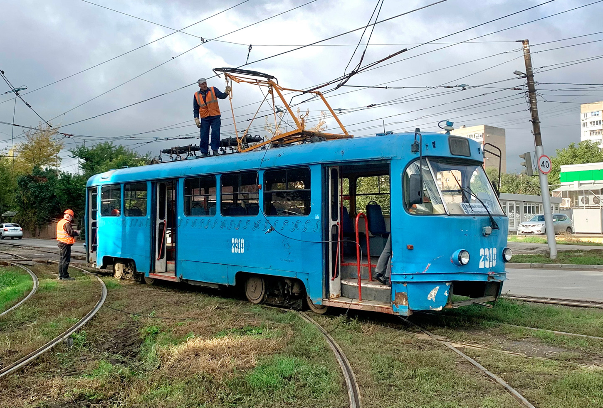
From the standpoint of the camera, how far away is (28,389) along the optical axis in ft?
15.9

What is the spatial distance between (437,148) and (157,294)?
6.53m

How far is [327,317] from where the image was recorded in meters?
7.84

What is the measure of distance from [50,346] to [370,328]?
4072 millimetres

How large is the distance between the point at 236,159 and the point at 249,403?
18.3ft

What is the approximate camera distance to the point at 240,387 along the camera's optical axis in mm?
4793

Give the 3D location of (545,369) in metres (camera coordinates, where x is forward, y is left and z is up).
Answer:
(5.26, -2.50, -1.69)

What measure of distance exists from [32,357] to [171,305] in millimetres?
3516

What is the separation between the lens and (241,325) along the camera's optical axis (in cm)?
712

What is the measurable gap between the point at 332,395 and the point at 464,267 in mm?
3035

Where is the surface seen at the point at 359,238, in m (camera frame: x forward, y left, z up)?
(8.91, -1.00, -0.60)

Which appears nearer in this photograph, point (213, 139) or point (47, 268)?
point (213, 139)

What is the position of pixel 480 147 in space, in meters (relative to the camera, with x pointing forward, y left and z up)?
(7.91, -2.75, 0.87)

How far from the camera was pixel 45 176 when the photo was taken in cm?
4766

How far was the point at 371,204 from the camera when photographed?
8617mm

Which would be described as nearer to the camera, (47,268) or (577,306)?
(577,306)

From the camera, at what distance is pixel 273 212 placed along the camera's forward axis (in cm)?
855

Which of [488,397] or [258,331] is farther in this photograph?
[258,331]

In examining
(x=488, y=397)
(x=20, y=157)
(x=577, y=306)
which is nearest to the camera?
(x=488, y=397)

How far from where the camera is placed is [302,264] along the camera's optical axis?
314 inches

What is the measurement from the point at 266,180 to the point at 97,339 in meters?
3.56

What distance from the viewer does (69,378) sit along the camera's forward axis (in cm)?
512

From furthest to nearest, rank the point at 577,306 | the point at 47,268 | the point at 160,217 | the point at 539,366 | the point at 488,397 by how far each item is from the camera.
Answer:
the point at 47,268 → the point at 160,217 → the point at 577,306 → the point at 539,366 → the point at 488,397
